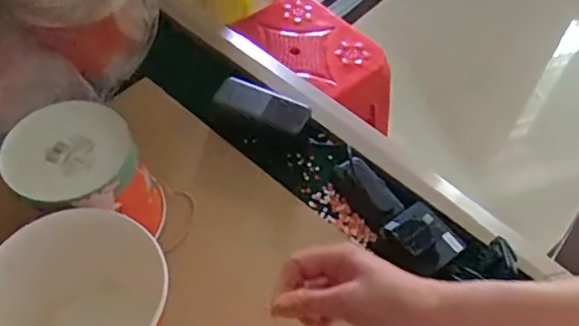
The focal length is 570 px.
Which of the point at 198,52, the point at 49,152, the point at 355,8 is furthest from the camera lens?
the point at 355,8

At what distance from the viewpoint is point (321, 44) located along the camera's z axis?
1.129 meters

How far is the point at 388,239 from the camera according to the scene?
651 millimetres

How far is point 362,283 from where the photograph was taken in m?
0.394

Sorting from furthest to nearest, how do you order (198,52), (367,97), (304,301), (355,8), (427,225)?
(355,8) → (367,97) → (198,52) → (427,225) → (304,301)

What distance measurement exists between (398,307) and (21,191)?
38.0cm

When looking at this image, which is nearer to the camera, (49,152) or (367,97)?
(49,152)

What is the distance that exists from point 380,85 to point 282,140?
15.24 inches

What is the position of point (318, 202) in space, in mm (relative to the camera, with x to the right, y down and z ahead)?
(37, 50, 727)

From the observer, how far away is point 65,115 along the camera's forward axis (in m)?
0.595

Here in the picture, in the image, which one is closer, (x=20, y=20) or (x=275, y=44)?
(x=20, y=20)

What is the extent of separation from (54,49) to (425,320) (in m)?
0.577

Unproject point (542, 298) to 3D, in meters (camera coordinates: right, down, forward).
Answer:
(0.175, 0.094, 0.391)

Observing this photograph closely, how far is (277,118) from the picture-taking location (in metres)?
0.760

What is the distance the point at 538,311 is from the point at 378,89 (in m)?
0.729

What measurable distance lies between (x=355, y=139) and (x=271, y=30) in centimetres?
46.7

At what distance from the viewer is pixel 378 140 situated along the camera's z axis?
0.776 m

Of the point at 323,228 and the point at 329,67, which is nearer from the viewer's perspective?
the point at 323,228

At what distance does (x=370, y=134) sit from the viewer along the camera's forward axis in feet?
2.571

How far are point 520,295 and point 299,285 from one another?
0.524 ft

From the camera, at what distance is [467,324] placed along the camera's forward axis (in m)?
0.389

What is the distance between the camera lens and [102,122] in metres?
0.602

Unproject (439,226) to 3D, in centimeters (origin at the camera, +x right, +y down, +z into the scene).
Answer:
(17.4, 7.3, 65.5)
